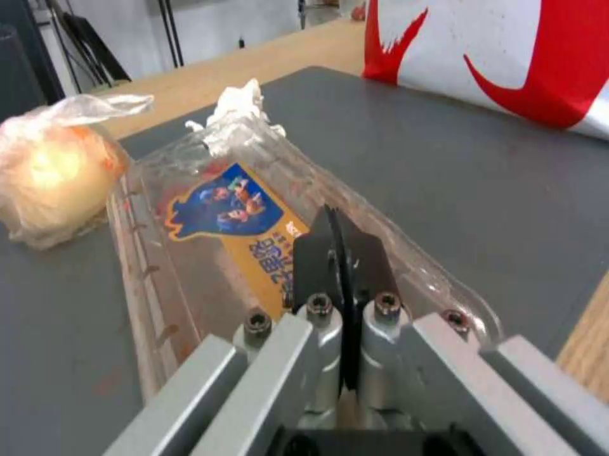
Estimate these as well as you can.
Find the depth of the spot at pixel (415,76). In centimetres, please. About 33.9 cm.
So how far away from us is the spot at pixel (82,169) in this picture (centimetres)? About 21.3 cm.
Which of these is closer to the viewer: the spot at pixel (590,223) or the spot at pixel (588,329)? The spot at pixel (588,329).
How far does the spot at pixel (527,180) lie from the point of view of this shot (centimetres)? About 21.5 cm.
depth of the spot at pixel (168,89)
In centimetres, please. About 48.8 cm.
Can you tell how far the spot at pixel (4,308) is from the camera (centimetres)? About 18.0 cm.
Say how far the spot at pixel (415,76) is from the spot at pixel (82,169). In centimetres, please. About 32.0 cm.
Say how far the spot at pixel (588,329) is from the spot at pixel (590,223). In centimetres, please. About 7.0 cm.
